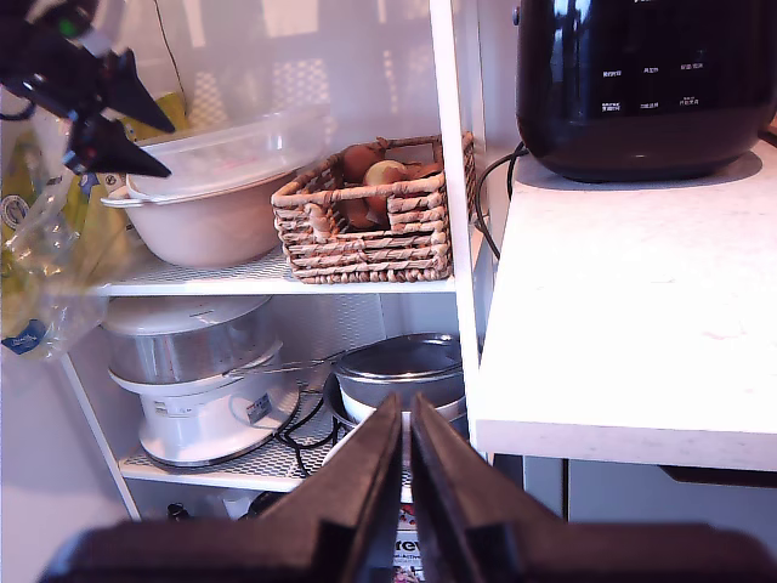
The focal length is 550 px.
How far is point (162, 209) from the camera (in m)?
0.658
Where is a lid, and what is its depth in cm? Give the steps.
Location: (134, 316)
Opposite edges: (107, 316), (242, 314)
Size in pixels = sqrt((242 - 107)^2 + (316 - 314)^2) = 135 px
True size: about 18.8 cm
Distance from the camera = focal length * true size / size in pixels = 550 * 18.8 / 135 = 76.6 cm
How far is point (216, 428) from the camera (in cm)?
85.5
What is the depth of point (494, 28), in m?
0.757
